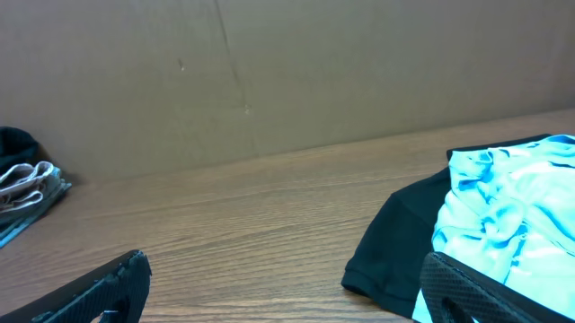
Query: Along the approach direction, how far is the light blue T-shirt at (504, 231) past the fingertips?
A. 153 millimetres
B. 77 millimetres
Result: A
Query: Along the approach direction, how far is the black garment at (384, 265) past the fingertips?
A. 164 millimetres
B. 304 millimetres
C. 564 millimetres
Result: A
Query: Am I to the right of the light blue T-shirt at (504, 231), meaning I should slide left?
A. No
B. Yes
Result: A
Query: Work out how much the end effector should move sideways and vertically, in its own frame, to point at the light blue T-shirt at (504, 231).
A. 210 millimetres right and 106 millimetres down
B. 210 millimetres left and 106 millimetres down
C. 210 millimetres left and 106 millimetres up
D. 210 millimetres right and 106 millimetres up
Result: A
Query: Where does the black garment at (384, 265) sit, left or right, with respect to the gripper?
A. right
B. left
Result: A
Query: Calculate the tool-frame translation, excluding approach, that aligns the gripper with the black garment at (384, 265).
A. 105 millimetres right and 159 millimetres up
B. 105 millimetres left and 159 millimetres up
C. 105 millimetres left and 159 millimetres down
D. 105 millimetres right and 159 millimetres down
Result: D
